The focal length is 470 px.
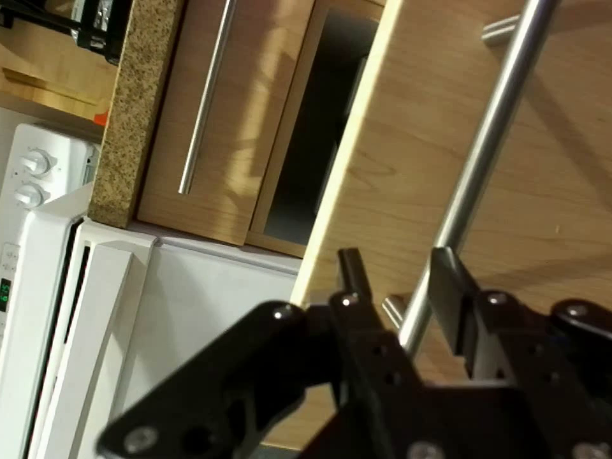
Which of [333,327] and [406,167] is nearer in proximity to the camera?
[333,327]

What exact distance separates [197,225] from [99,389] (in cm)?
20.0

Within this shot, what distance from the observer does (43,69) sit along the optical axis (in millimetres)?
882

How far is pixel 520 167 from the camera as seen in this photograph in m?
0.215

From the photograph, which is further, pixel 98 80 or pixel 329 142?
pixel 98 80

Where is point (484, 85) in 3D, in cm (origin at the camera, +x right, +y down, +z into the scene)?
(7.8, -6.3, 20.3)

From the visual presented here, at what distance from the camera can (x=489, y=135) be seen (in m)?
0.176

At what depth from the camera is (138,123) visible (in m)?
0.467

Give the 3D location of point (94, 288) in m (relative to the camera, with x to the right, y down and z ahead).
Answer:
(-0.210, 0.059, 0.469)

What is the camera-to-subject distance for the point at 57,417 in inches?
18.51

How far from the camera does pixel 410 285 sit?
0.223m

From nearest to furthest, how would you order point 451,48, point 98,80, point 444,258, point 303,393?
point 303,393 → point 444,258 → point 451,48 → point 98,80

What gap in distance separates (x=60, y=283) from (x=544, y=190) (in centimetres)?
45.2

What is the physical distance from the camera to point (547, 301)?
0.787 ft

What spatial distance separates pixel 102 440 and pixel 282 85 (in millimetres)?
468

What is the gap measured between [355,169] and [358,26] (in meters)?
0.410

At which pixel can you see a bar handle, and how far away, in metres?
(208, 95), 0.471 metres

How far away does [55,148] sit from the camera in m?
0.962
